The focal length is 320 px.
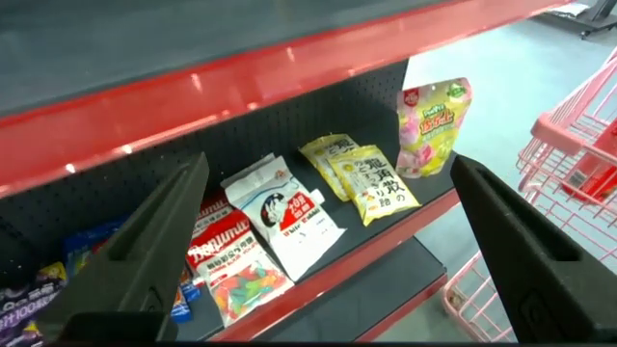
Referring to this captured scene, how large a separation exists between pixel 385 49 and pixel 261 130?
0.43 meters

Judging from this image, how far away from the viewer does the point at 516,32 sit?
2582mm

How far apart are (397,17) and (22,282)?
702 mm

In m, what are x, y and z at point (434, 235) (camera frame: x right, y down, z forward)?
(0.467, 0.199, 1.161)

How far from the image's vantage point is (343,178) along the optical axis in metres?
0.68

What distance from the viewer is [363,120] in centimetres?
83.5

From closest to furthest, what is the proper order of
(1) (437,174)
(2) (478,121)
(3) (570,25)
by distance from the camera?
(1) (437,174) < (2) (478,121) < (3) (570,25)

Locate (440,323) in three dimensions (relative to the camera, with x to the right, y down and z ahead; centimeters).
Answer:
(41.6, 44.7, 98.7)

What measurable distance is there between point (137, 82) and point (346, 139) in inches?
24.32

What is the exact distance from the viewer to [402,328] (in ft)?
3.20

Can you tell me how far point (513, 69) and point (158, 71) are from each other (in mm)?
2651

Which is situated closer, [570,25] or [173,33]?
[173,33]

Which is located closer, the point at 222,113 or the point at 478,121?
the point at 222,113

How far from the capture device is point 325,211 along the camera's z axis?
64.5 cm

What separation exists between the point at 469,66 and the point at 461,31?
2.27m

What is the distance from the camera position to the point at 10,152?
0.18 meters

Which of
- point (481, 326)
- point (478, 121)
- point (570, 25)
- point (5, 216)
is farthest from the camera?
point (570, 25)

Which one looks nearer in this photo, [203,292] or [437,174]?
[203,292]

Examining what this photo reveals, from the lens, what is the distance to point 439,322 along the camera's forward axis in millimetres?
989

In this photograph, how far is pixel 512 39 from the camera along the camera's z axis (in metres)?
2.51

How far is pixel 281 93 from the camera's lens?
24.5 cm

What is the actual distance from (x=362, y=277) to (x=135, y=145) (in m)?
0.87

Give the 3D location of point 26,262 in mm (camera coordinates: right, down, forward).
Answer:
(-512, 145, 563)
